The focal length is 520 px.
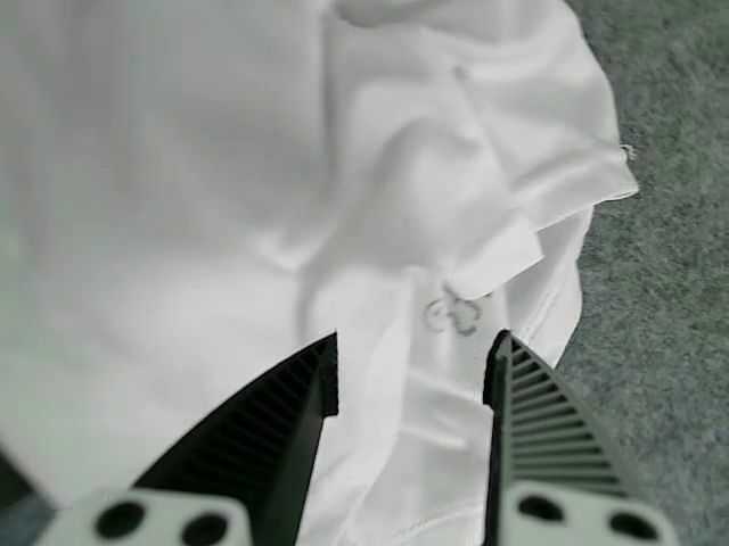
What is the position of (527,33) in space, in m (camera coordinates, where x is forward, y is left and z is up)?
(0.177, -0.059, 0.080)

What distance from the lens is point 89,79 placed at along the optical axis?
16.1 cm

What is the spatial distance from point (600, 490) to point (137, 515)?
2.69 inches

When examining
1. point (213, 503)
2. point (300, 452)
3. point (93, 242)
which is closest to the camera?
point (213, 503)

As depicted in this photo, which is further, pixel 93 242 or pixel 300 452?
pixel 93 242

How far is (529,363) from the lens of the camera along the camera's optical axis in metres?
0.11

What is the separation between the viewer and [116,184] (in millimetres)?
164

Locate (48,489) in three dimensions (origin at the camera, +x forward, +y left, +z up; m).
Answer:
(0.168, 0.100, -0.072)

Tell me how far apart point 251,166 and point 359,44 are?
2.09 inches

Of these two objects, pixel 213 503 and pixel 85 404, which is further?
pixel 85 404

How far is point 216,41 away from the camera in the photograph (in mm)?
166

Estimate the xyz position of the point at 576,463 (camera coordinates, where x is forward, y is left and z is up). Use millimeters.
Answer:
(85, -36, -32)

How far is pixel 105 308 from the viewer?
0.16m

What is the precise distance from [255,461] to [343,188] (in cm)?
10.4

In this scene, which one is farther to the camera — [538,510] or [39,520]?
[39,520]

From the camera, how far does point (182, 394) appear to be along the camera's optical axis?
0.17 m

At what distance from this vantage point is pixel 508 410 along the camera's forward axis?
0.10 meters

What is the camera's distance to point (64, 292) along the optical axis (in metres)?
0.16

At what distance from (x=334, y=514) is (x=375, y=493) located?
0.02 metres

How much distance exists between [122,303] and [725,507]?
23.3 centimetres

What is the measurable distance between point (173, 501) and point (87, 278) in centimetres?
11.0

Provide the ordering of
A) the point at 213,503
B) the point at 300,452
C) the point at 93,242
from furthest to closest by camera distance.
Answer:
the point at 93,242
the point at 300,452
the point at 213,503

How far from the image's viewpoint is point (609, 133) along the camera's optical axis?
0.18 meters
